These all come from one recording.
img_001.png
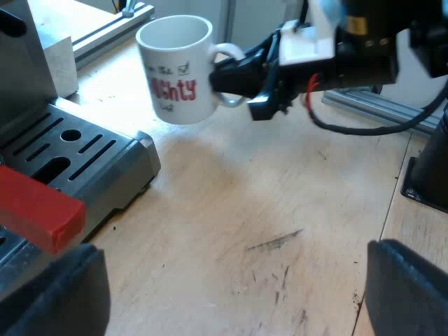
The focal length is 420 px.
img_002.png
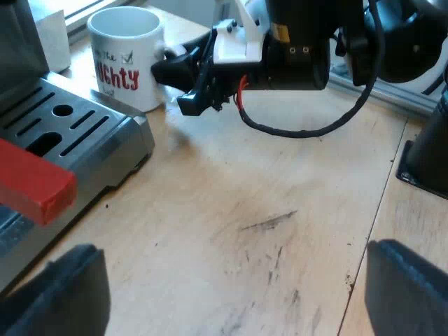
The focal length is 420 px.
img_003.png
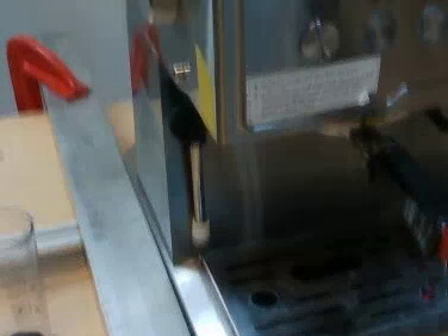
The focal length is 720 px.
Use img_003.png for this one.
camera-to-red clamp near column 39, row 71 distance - 78.3 centimetres
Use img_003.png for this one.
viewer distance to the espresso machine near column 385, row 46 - 35.0 centimetres
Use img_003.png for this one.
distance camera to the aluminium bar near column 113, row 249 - 55.5 centimetres
